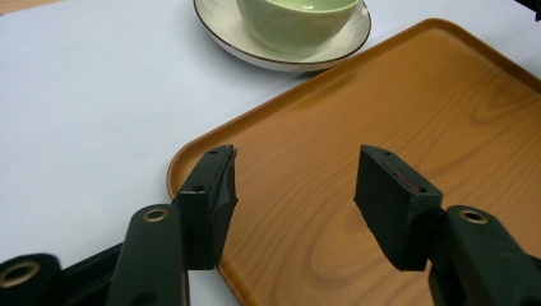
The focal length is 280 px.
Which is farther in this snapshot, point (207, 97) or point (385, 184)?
point (207, 97)

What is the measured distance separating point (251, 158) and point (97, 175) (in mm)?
112

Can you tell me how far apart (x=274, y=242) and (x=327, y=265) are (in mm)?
38

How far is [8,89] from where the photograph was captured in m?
0.223

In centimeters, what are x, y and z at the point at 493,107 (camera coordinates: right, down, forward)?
(23.1, -4.7, 28.5)

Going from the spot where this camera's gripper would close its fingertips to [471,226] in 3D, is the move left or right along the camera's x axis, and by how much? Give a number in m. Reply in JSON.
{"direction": "right", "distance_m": 0.038}

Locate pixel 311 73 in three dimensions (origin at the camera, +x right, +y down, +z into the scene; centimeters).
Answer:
(4.1, -8.0, 27.8)

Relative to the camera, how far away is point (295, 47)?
0.263 metres

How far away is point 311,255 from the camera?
187 millimetres

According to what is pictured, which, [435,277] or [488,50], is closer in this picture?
[435,277]

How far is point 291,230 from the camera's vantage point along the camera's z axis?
193 mm

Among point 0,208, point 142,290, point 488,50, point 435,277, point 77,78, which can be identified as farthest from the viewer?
point 488,50

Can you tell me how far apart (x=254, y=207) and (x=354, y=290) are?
0.085 metres

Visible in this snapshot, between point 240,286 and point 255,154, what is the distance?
0.095 m

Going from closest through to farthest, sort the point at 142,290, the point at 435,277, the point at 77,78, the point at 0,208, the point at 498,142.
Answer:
1. the point at 142,290
2. the point at 435,277
3. the point at 0,208
4. the point at 77,78
5. the point at 498,142

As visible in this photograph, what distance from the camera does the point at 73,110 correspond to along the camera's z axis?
22.2 centimetres

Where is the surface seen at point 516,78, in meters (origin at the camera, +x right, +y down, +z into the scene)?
(0.278, -0.085, 0.311)

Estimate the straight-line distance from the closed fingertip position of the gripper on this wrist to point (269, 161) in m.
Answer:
0.106

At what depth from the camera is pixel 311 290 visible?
176 mm

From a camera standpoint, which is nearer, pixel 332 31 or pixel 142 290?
pixel 142 290

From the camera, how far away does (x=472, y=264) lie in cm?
5.4

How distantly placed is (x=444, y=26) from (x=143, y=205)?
1.274 feet

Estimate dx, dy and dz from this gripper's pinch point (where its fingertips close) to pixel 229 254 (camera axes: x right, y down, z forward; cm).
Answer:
(-3.7, 5.8, 6.7)

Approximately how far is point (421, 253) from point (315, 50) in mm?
248

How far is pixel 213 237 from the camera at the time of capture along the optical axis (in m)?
0.076

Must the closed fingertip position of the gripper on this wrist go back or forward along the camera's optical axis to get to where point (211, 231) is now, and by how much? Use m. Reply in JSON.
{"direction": "back", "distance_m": 0.039}

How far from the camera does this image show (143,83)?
246mm
